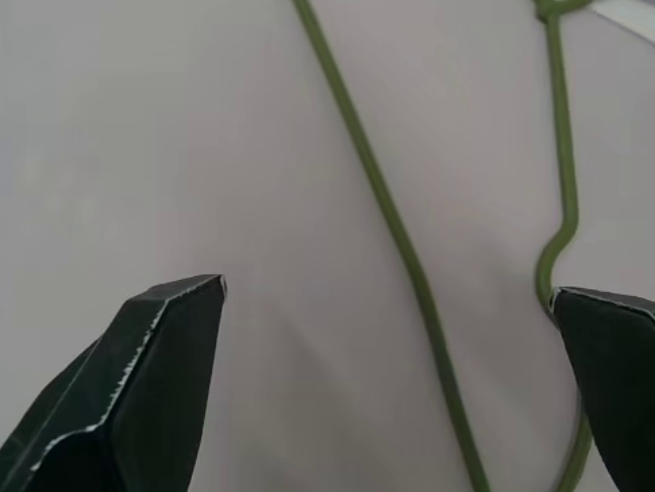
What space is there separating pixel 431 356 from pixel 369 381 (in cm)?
1.8

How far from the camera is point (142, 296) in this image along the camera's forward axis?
0.080 m

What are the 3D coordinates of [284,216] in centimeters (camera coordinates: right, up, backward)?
(-1.1, 0.7, -13.4)

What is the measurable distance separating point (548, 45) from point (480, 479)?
0.436 ft

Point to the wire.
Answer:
(400, 234)

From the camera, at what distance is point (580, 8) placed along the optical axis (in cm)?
17.6

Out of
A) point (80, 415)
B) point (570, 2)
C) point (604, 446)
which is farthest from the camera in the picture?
point (570, 2)

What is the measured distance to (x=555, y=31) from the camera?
171 millimetres

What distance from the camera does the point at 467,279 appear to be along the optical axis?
5.50 inches

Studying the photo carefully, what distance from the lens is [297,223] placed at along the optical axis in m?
0.134

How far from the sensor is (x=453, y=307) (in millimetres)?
137

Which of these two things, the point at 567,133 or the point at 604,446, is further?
the point at 567,133

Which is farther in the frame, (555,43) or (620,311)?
(555,43)

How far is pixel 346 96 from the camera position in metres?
0.148

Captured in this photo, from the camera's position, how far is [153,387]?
0.067m

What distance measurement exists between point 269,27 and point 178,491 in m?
0.120

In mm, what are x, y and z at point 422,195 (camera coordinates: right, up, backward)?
(26, 14, -144)
